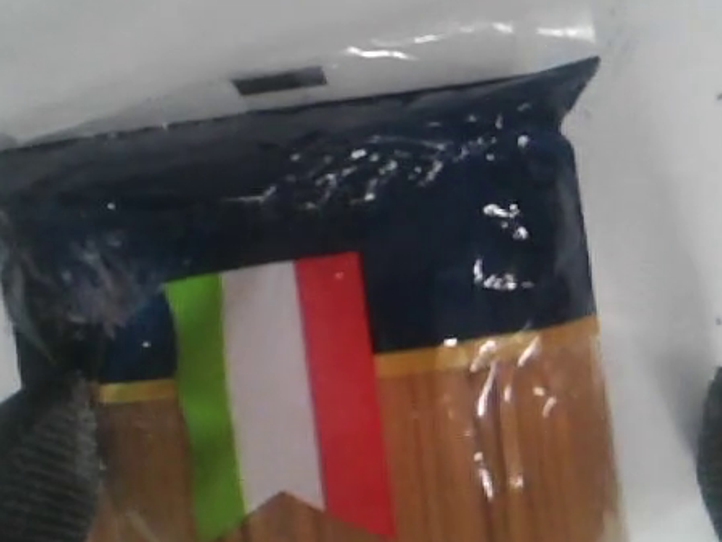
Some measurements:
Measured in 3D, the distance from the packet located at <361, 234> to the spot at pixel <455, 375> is 0.9 inches.
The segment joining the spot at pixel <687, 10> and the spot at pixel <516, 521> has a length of 3.2 inches.
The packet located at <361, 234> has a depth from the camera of 4.2 inches.
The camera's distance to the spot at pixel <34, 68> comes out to 5.4 inches.
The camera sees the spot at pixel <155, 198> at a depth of 4.4 inches.
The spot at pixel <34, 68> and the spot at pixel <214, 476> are 3.1 inches apart.
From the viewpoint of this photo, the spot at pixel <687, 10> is 4.8 inches away.
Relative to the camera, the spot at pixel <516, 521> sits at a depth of 4.2 inches.
